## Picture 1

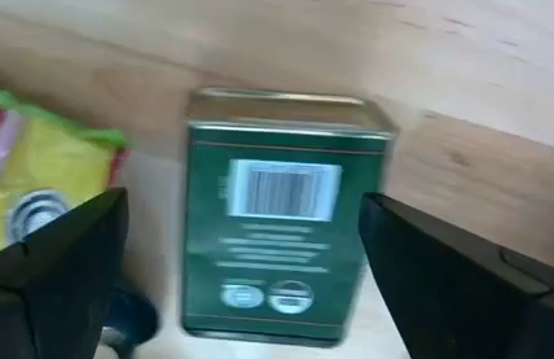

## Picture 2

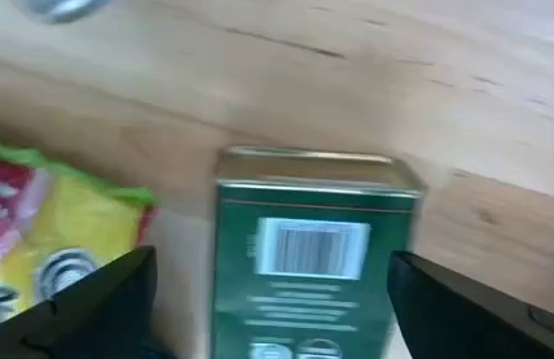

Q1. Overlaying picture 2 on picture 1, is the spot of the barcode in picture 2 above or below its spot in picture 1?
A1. Below

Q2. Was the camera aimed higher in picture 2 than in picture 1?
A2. Yes

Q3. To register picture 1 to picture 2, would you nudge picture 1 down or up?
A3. Down

